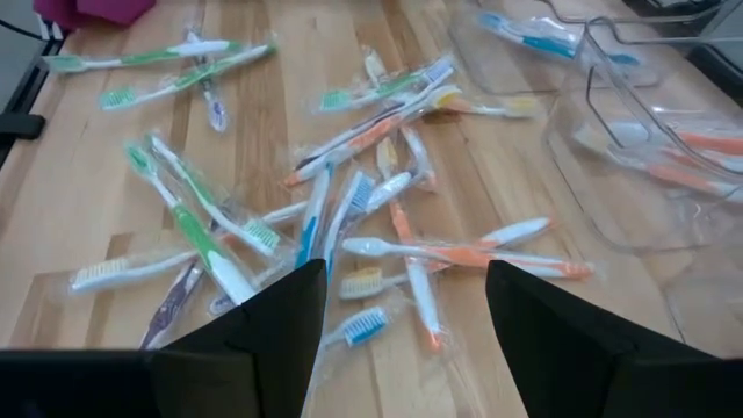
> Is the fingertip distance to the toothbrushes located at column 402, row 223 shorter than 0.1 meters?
No.
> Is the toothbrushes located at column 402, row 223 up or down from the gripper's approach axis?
Down.
